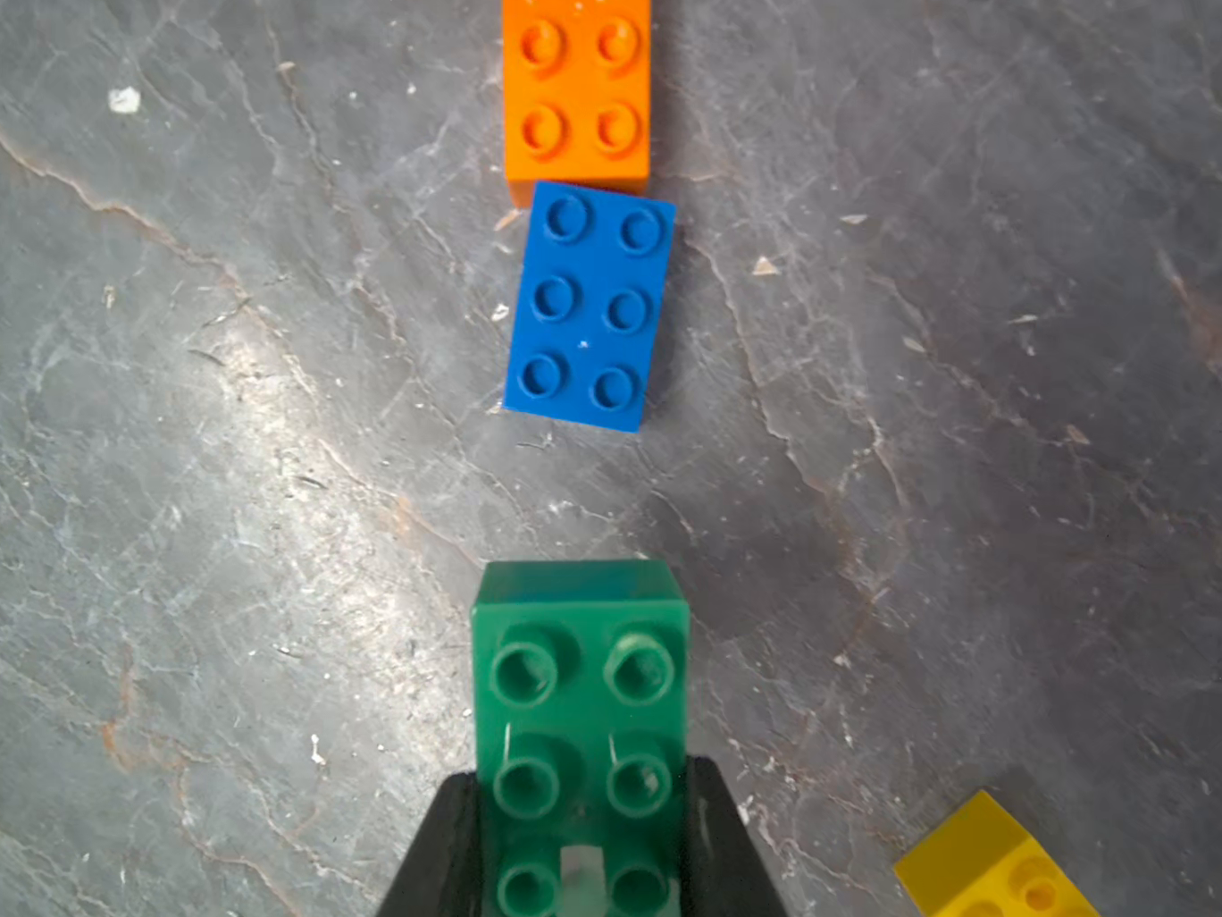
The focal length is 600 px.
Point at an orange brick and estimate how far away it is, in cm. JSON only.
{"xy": [576, 8], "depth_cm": 12.9}
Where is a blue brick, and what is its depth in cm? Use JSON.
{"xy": [589, 306], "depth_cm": 13.4}
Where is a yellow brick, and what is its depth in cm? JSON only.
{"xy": [1000, 902], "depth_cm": 14.5}
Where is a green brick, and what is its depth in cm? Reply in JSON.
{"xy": [576, 626], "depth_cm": 8.6}
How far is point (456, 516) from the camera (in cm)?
16.0
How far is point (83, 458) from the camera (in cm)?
16.1
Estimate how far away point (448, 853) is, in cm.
7.4
